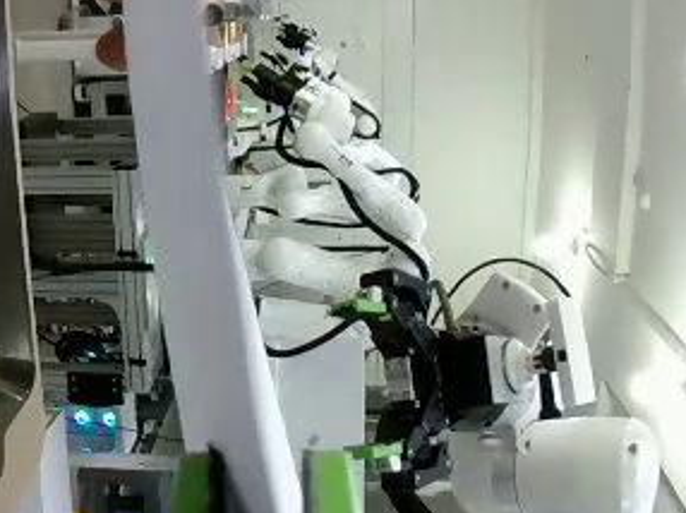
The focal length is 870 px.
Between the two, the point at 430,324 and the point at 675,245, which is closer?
the point at 430,324

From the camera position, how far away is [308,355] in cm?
242.8

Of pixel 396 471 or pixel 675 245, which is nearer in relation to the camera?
pixel 396 471

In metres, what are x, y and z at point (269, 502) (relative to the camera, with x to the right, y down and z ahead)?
(-0.011, 0.038, 0.131)

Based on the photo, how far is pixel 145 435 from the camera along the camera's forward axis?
2928 millimetres

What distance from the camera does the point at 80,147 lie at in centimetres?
235.2

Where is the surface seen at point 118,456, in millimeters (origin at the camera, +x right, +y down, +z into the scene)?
(-752, 687, 2833)

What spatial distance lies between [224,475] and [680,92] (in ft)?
11.533

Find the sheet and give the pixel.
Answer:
(178, 130)

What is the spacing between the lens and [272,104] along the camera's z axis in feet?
8.031

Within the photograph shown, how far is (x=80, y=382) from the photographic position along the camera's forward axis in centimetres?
243.9

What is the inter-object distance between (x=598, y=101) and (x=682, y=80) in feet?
3.291

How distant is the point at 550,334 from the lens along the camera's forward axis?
62.8 centimetres

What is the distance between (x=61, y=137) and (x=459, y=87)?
3.161 metres

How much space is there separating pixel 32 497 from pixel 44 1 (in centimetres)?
216.0

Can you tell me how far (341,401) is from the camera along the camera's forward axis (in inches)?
96.56

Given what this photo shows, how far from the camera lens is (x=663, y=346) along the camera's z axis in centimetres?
354.0
